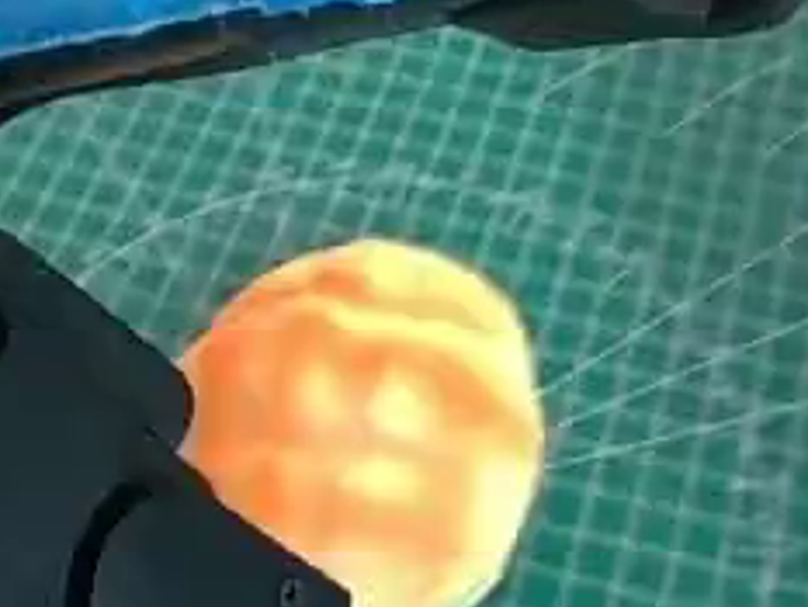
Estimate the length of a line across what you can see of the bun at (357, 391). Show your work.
Physical size ≈ 7.1 cm
Edges: (241, 293), (522, 530)
Size in pixels = sqrt((522 - 241)^2 + (530 - 293)^2) = 368 px
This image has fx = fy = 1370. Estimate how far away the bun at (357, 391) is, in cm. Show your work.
Depth = focal length * physical size / size in pixels = 1370 * 7.1 / 368 = 26.4 cm
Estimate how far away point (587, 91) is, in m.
0.345
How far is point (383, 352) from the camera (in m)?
0.251
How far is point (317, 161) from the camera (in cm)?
33.4
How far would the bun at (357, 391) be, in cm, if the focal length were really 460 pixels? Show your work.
Depth = focal length * physical size / size in pixels = 460 * 7.1 / 368 = 8.9 cm
